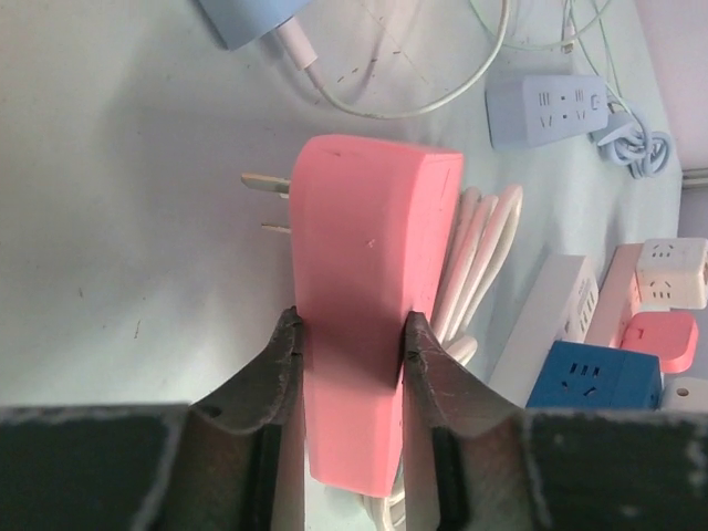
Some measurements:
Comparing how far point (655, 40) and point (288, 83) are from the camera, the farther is point (655, 40).
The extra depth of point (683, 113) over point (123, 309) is 58.3 cm.
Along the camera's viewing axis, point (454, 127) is 27.5 cm out.
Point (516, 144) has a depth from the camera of 29.8 cm.
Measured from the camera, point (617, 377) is 26.3 cm away.
